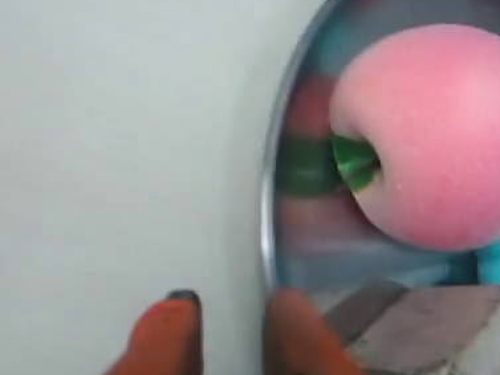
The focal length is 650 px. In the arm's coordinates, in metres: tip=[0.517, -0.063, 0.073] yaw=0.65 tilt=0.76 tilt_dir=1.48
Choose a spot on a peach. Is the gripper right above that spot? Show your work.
Peach: pixel (452, 122)
Where the gripper would land: (75, 313)
Error right in the picture ~ 0.100 m
Error up in the picture ~ 0.059 m
Picture right, in the arm's axes = (cos(yaw), sin(yaw)) = (cos(0.65), sin(0.65)) = (0.796, 0.605)
Picture up, in the arm's axes = (-sin(yaw), cos(yaw)) = (-0.605, 0.796)
Move = error right * picture right + error up * picture up = 0.100 * (0.796, 0.605) + 0.059 * (-0.605, 0.796) = (0.044, 0.107) m
Target = tip + move = (0.517, -0.063) + (0.044, 0.107) = (0.561, 0.044) m
Distance to move = sqrt(0.044**2 + 0.107**2) = 0.116 m
Lined up (within 0.02 m)? 0.116 >= 0.02, so no
